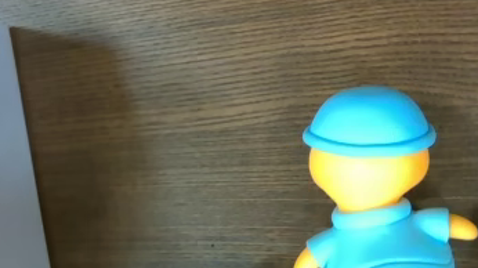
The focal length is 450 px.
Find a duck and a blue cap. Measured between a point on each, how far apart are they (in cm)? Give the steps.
Duck: pixel (383, 257), depth ≈ 17.7 cm
Blue cap: pixel (370, 122), depth ≈ 17.3 cm
Offset in the image plane ≈ 5.3 cm
Depth offset = 17.7 - 17.3 = 0.4 cm
Straight-line distance = √(offset in the image plane² + depth offset²) = √(5.3² + 0.4²) = 5.3 cm
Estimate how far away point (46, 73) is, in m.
0.25
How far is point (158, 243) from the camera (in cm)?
24.6
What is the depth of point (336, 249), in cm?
19.1
